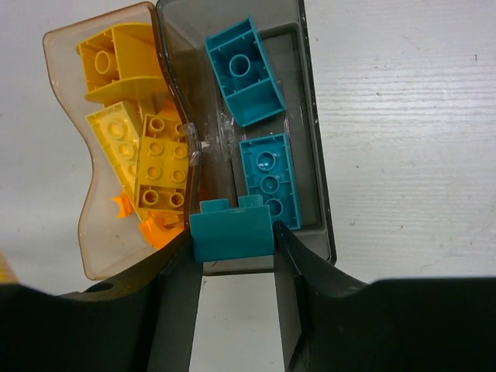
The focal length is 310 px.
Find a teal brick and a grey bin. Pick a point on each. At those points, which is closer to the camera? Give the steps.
Teal brick: at (232, 233), depth ≈ 12.2 cm
Grey bin: at (308, 155), depth ≈ 22.1 cm
Compare the depths: 12.2 < 22.1
Closer to the camera: teal brick
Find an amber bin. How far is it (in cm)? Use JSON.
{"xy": [66, 54], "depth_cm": 26.0}
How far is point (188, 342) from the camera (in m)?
0.108
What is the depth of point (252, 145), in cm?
21.0
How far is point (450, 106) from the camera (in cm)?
19.7
